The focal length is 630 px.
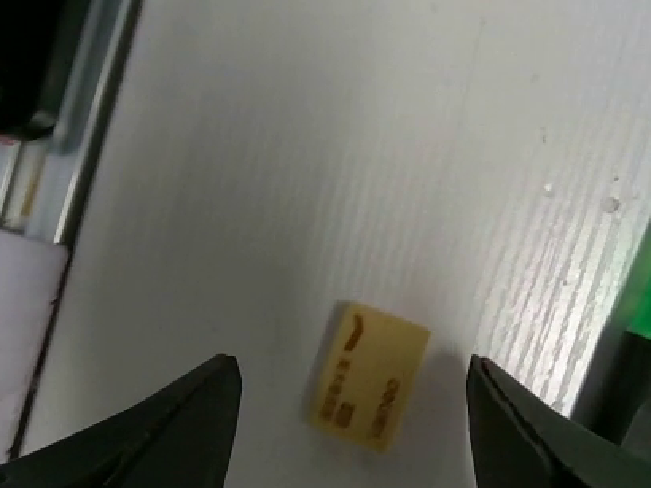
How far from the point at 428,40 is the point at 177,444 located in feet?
0.385

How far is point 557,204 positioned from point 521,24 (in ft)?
0.156

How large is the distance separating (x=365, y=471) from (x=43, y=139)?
12.3 cm

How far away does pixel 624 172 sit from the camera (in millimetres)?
156

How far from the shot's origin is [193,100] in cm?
17.1

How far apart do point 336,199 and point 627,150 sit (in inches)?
2.99

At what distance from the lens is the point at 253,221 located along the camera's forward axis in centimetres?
16.6

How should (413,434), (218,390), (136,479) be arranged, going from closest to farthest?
(136,479) < (218,390) < (413,434)

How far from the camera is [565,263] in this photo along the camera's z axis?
0.156 m

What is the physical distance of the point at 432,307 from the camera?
15.9 centimetres

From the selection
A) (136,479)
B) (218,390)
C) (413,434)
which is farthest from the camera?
(413,434)

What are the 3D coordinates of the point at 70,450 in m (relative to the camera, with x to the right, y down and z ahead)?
(-0.036, 0.029, 0.089)

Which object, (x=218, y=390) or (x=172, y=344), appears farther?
(x=172, y=344)

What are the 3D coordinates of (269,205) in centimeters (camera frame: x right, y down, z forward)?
(-1.4, -1.0, 16.6)

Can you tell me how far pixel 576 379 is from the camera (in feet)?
0.500

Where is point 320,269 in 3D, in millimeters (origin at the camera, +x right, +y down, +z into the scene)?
(-1, 7, 163)

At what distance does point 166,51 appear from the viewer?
0.173 m

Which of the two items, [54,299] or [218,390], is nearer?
[218,390]

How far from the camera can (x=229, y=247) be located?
16.7cm

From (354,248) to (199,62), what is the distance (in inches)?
2.51

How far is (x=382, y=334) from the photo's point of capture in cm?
14.9

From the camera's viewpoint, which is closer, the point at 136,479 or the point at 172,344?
the point at 136,479

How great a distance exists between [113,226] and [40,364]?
42mm
